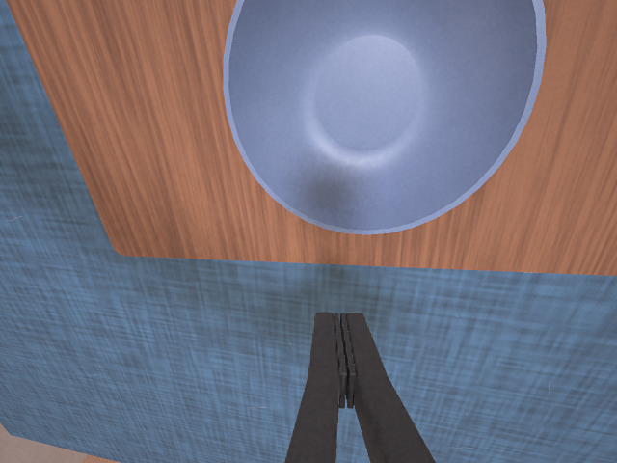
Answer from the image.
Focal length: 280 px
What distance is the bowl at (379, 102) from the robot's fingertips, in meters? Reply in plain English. From the fingertips, the distance to the bowl comes to 0.127m.
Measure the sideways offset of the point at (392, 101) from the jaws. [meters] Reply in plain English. Taken left-right from the claw, the point at (392, 101) is located 0.035m right.
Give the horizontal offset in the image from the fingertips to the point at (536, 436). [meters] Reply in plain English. The lateral move that lines the hand up with the point at (536, 436) is 0.203m right.
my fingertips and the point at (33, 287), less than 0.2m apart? No.
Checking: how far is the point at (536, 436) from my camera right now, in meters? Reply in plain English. The camera depth at the point at (536, 436) is 0.267m.
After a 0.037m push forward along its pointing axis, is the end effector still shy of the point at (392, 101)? Yes.
